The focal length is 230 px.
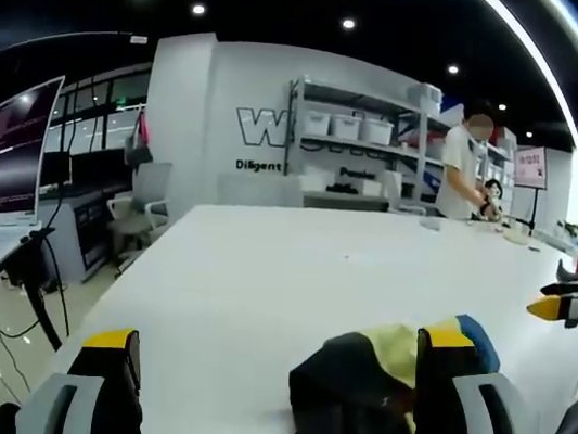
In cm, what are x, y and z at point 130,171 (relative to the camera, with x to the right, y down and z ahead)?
(-170.1, -51.6, 202.9)

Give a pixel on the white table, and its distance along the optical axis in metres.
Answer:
[284,276], 0.426 metres

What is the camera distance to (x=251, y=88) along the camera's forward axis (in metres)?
2.423

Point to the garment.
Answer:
[361, 417]

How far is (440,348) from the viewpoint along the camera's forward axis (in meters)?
0.071

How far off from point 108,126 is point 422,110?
13.906 feet

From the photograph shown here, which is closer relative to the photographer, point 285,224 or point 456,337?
point 456,337

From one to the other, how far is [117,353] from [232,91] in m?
2.853

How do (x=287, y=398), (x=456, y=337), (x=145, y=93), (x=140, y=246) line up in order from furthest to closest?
(x=145, y=93)
(x=140, y=246)
(x=287, y=398)
(x=456, y=337)

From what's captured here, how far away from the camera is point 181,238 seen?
0.581 m

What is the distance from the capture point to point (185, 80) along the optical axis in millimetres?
2020

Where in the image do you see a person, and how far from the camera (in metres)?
(463,166), 1.213 metres

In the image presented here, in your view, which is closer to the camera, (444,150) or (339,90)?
(444,150)

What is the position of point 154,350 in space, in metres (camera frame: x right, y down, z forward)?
(-0.157, 0.155, 0.201)

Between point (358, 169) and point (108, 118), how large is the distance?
3685mm

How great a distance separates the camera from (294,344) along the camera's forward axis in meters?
0.250

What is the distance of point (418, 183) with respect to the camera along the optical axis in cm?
237.9

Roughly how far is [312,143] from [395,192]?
115.4cm

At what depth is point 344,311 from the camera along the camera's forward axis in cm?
32.3

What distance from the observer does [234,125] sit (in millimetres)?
2483
